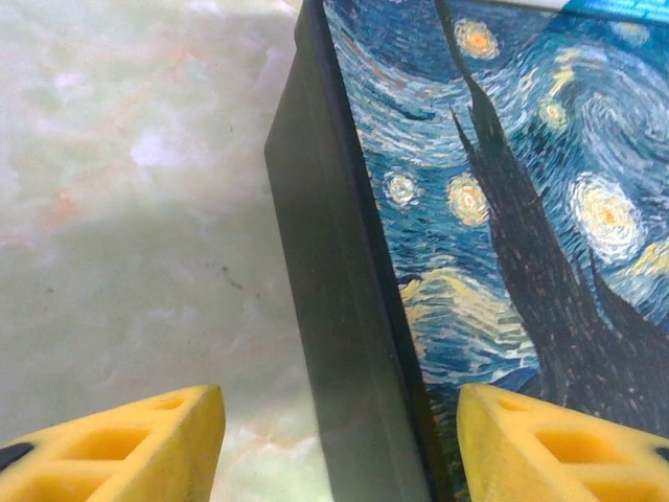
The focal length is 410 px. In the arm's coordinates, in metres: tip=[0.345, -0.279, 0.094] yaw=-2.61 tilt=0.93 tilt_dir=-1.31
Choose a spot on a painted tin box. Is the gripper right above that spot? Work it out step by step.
Painted tin box: pixel (467, 152)
Where the gripper would land: (273, 391)
Offset right in the image ≈ 0.035 m
Offset up in the image ≈ 0.063 m
Image right, in the arm's axes = (cos(yaw), sin(yaw)) = (cos(-2.61), sin(-2.61)) = (-0.862, -0.507)
Image up, in the arm's axes = (-sin(yaw), cos(yaw)) = (0.507, -0.862)
Move = offset right × image right + offset up × image up = 0.035 × (-0.862, -0.507) + 0.063 × (0.507, -0.862) = (0.002, -0.072) m
Goal = tip + move = (0.345, -0.279) + (0.002, -0.072) = (0.347, -0.351) m
Distance to move = √(0.002² + (-0.072)²) = 0.072 m
Lined up (within 0.02 m)? 0.072 ≥ 0.02, so no
